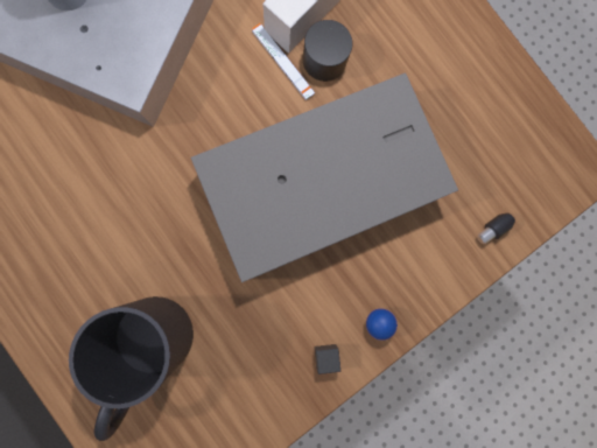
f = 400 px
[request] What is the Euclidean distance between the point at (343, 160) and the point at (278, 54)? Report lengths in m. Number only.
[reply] 0.13
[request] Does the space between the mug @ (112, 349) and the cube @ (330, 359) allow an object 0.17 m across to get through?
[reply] No.
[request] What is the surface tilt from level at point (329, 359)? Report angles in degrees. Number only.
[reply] 0
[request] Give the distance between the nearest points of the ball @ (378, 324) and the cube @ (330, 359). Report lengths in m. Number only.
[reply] 0.03
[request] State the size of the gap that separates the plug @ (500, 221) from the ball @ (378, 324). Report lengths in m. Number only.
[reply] 0.11
